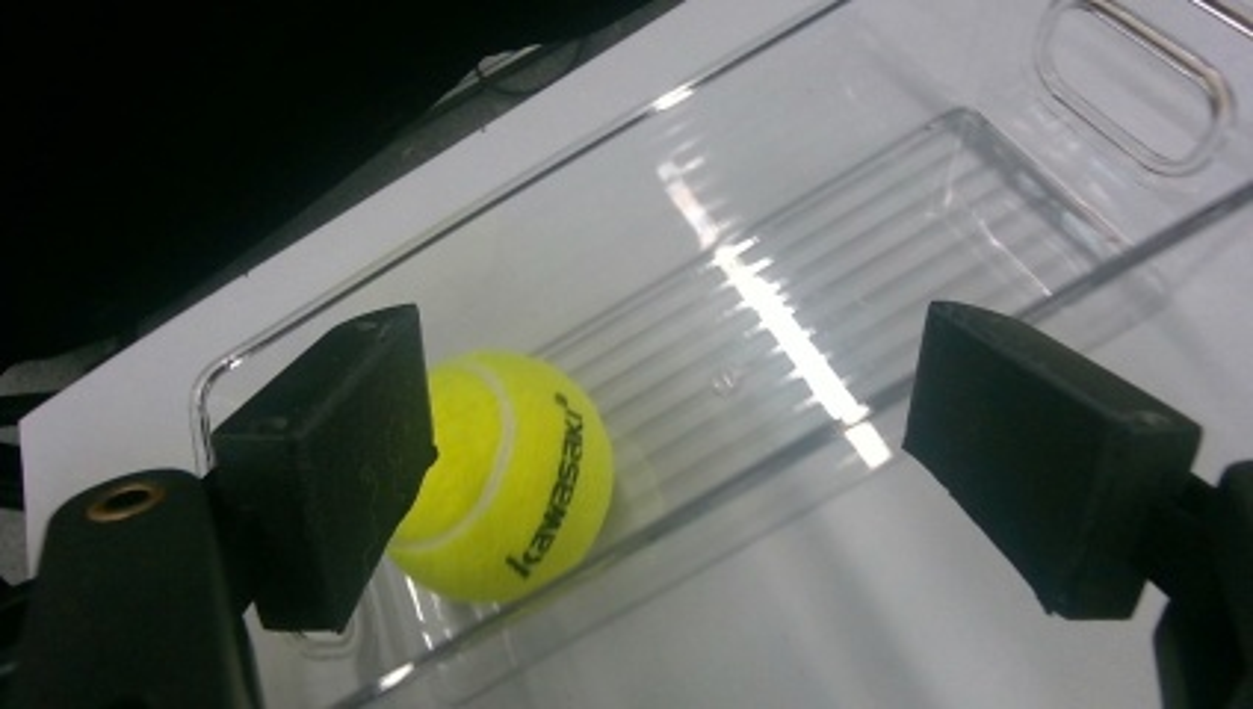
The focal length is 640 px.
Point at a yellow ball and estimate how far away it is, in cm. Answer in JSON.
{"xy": [509, 483], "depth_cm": 14.9}
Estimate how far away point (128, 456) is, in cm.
26.7
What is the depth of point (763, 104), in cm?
25.2
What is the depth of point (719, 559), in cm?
19.0
